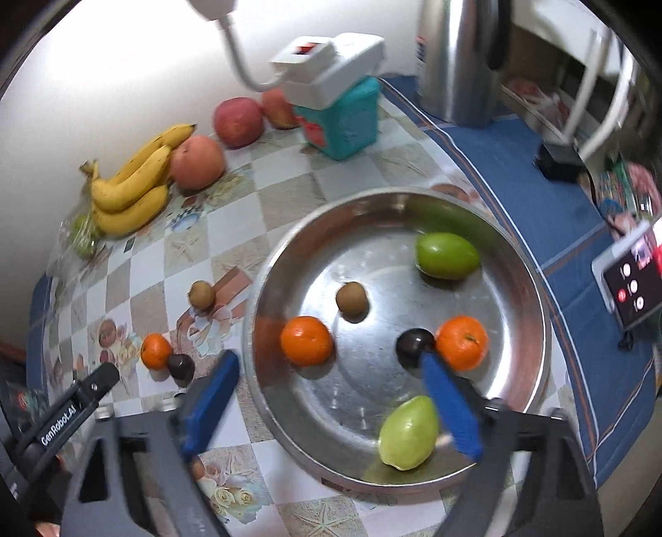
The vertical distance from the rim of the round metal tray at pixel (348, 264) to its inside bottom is 1.2 inches.
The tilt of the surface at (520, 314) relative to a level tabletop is 55 degrees.
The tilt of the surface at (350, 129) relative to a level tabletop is 89 degrees.
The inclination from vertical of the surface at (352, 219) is 33 degrees.
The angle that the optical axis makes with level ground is 65 degrees.
